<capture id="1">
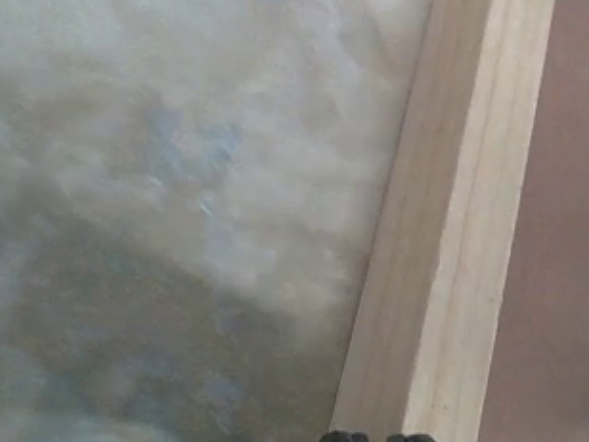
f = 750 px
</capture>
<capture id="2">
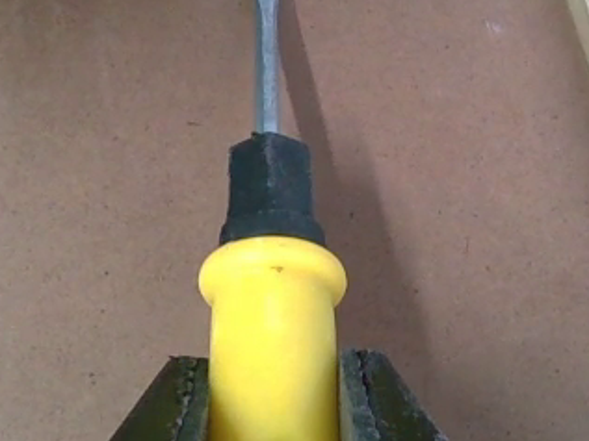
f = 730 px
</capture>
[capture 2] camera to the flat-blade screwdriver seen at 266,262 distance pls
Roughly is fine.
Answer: about 9 centimeters
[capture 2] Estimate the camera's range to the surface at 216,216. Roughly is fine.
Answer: about 13 centimeters
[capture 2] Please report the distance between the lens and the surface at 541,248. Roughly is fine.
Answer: about 13 centimeters
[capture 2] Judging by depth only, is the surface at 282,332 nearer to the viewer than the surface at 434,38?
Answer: yes
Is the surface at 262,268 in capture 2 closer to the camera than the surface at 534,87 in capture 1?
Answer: yes
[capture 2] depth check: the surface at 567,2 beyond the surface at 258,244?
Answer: yes
